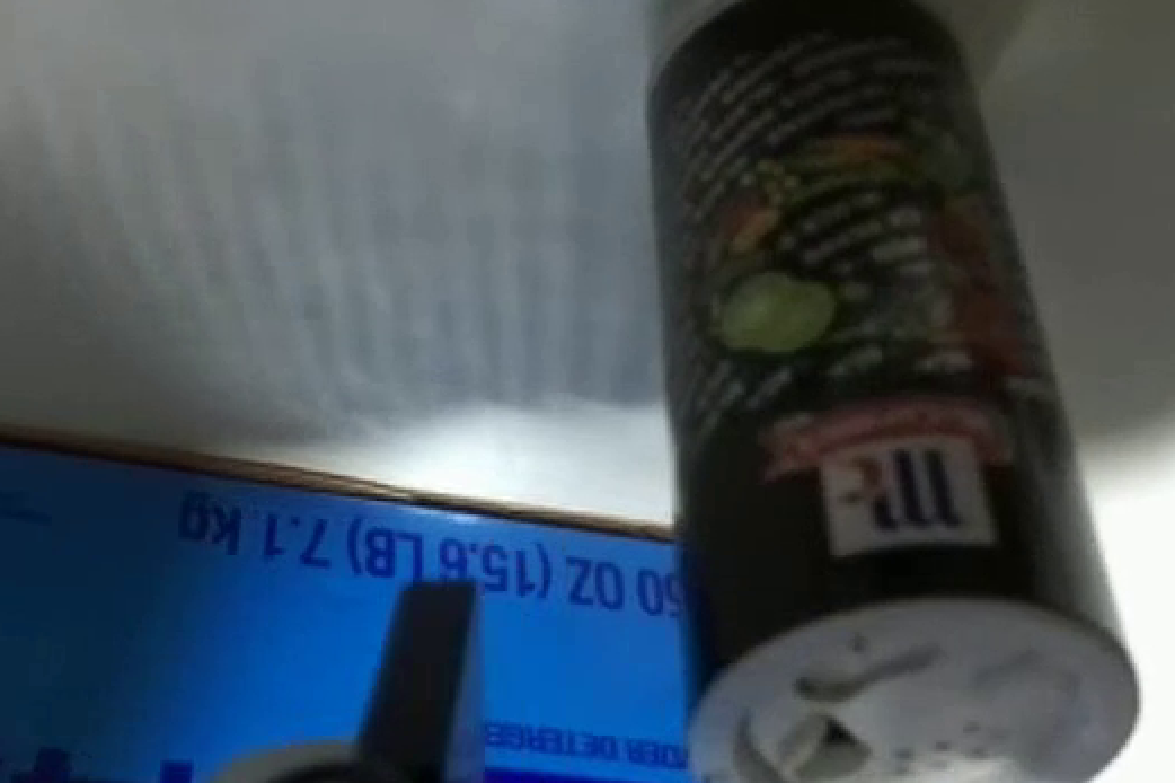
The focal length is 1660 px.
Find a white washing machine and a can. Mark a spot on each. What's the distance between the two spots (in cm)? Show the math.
White washing machine: pixel (52, 138), depth ≈ 20.8 cm
Can: pixel (876, 317), depth ≈ 15.8 cm
Offset in the image plane ≈ 9.9 cm
Depth offset = 20.8 - 15.8 = 5.0 cm
Distance = sqrt(offset in the image plane^2 + depth offset^2) = sqrt(9.9^2 + 5.0^2) = 11.1 cm
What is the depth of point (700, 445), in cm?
16.2
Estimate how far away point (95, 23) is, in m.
0.196
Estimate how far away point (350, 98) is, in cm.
20.6
